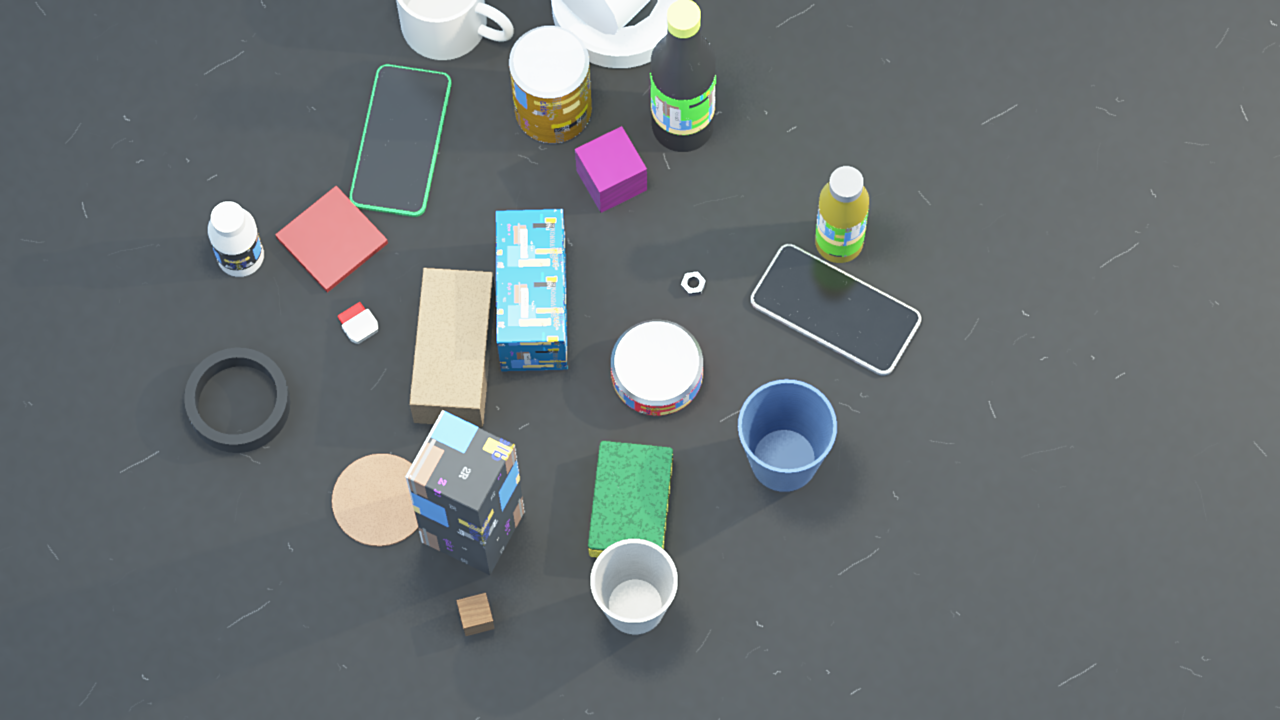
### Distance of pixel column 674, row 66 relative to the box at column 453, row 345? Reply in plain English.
The distance separating the box at column 453, row 345 and pixel column 674, row 66 is roughly 0.33 m.

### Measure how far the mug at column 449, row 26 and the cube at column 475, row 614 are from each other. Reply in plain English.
In the real scene, the mug at column 449, row 26 and the cube at column 475, row 614 are separated by 0.57 m, point to point.

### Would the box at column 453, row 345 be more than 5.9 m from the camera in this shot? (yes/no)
no

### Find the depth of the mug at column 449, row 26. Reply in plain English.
The picture puts the mug at column 449, row 26 at a depth of 3.01 m.

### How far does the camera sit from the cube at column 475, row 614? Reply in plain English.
From the viewpoint of this photo, the cube at column 475, row 614 is 2.85 m away.

